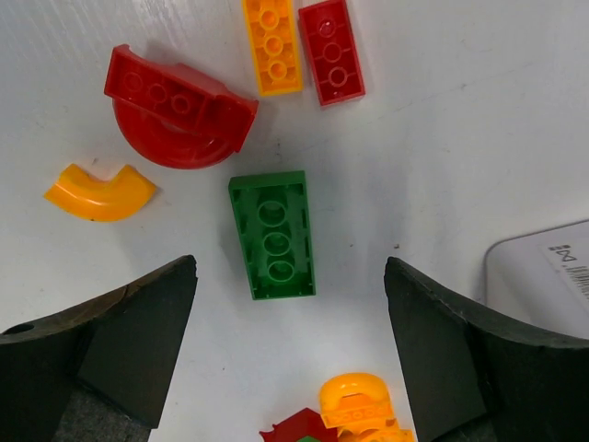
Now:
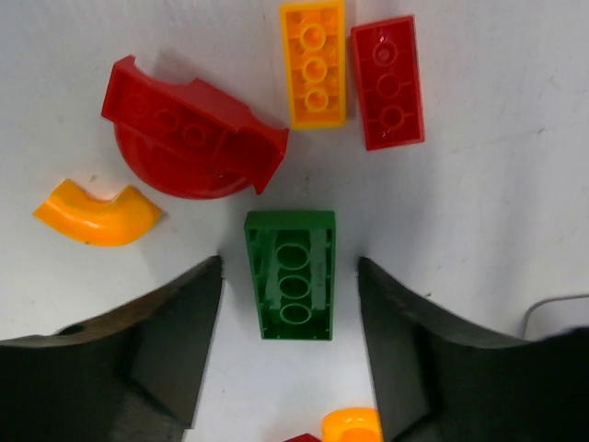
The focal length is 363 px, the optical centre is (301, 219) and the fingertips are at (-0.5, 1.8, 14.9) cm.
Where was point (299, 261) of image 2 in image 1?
[278, 218]
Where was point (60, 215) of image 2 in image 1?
[68, 196]
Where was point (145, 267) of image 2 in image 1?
[143, 242]
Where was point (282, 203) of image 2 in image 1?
[260, 169]
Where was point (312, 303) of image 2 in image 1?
[294, 260]
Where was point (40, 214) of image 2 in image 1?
[50, 195]
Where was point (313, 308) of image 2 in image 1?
[296, 265]
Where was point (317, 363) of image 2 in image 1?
[306, 322]
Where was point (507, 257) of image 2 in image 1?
[458, 203]
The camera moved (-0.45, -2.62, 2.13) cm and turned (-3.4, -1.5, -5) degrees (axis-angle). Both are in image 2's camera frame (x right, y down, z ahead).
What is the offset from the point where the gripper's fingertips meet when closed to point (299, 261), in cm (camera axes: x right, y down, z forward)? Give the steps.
Same point in image 1: (278, 218)
Lens distortion: small
With the camera's turn undone = (278, 218) rotated by (3.4, 1.5, 5) degrees = (289, 195)
Disparity in y = 195 - 261 = -66 px
Pixels from centre = 195 - 219 = -24 px
Depth = (focal length * move down - pixels from centre * move ahead) / disparity = (363 * (-2.62) - (-24) * 2.13) / (-66) = (-951.06 - (-51.12)) / (-66) = -899.94 / (-66) = 13.6 cm
Right of the camera = (x - centre x) * depth / focal length = (299 - 301) * 13.6 / 363 = -0.1 cm
Down from the camera = (y - centre y) * depth / focal length = (261 - 219) * 13.6 / 363 = 1.6 cm
Offset = (right, down, depth) - fingertips = (-0.1, 1.6, 13.6) - (-0.5, 1.8, 14.9) = (0.4, -0.2, -1.3) cm
Between the fingers? maybe
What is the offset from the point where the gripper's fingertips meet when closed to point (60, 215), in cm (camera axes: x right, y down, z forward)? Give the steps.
Same point in image 1: (68, 196)
Lens distortion: small
With the camera's turn undone = (68, 196) rotated by (3.4, 1.5, 5) degrees = (83, 155)
Disparity in y = 155 - 215 = -60 px
Pixels from centre = 155 - 219 = -64 px
Depth = (focal length * move down - pixels from centre * move ahead) / disparity = (363 * (-2.62) - (-64) * 2.13) / (-60) = (-951.06 - (-136.32)) / (-60) = -814.74 / (-60) = 13.6 cm
Right of the camera: about -9.2 cm
Down from the camera: about -0.1 cm
Offset = (right, down, depth) - fingertips = (-9.2, -0.1, 13.6) - (-0.5, 1.8, 14.9) = (-8.7, -1.9, -1.3) cm
Between the fingers? no
